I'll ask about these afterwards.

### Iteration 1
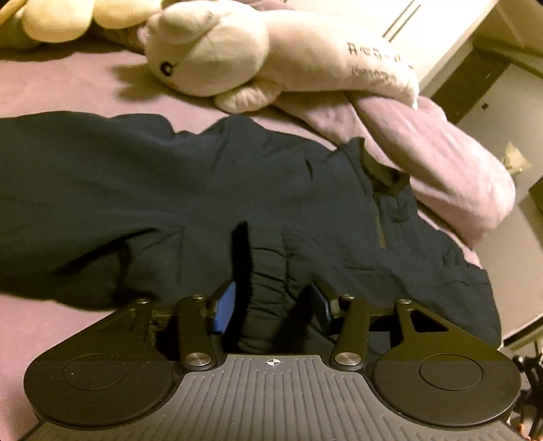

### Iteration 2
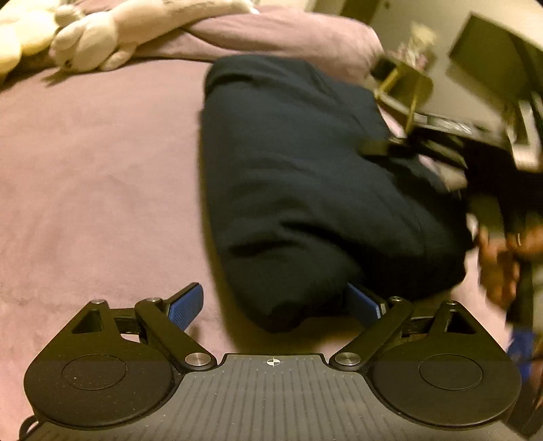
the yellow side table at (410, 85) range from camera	1702 millimetres
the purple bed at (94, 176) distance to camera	241 millimetres
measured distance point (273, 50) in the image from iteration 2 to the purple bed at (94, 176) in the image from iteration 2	581 millimetres
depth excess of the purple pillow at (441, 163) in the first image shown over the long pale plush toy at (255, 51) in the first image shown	147 millimetres
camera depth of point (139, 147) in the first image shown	160 millimetres
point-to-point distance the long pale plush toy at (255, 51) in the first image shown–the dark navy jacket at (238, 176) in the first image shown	219 millimetres
